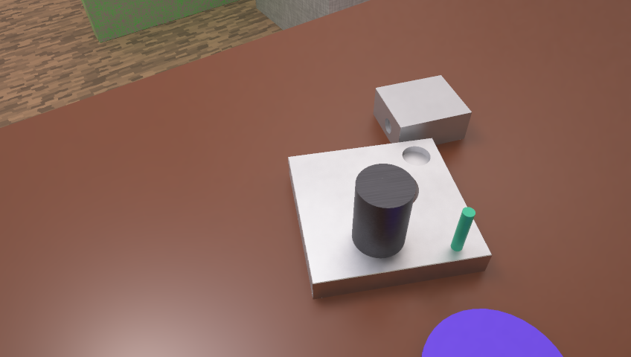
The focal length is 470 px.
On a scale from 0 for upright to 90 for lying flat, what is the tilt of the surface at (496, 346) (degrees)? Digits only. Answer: 90
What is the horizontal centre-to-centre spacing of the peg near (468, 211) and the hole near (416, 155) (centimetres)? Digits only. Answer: 10
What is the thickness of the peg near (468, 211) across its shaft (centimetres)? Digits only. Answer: 1
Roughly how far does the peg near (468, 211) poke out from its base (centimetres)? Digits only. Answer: 4
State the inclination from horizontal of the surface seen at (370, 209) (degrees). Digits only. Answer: 90
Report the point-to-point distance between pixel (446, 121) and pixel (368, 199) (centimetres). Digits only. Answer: 18
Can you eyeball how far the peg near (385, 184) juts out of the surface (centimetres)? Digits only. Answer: 6
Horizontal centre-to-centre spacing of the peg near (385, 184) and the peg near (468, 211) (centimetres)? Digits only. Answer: 6
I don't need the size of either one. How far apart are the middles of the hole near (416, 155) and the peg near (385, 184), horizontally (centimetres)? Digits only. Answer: 10
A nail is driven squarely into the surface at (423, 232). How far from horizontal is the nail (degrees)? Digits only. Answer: 90
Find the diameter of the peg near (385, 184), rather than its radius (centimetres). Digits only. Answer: 4
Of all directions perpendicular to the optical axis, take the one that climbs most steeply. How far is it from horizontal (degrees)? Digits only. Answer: 43
